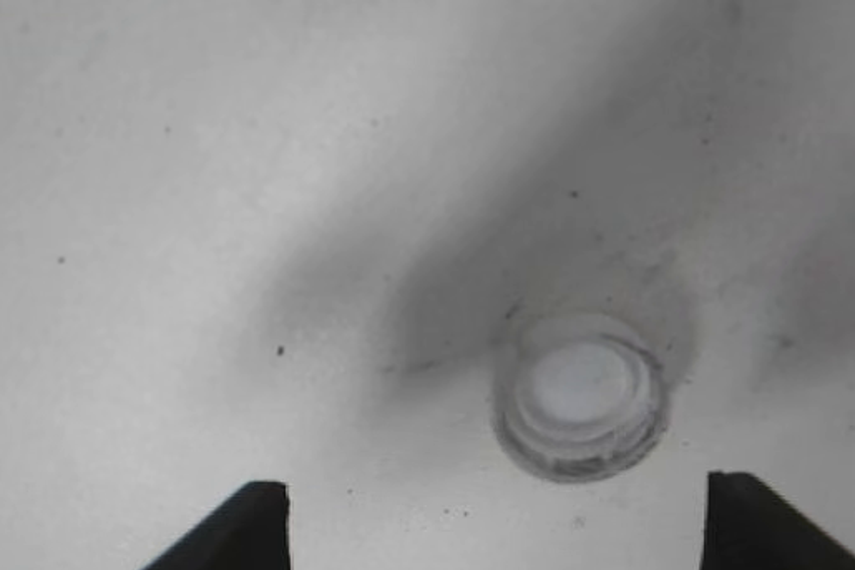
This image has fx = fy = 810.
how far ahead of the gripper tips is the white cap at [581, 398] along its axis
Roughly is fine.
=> approx. 0.03 m
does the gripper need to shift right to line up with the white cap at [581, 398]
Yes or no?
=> yes
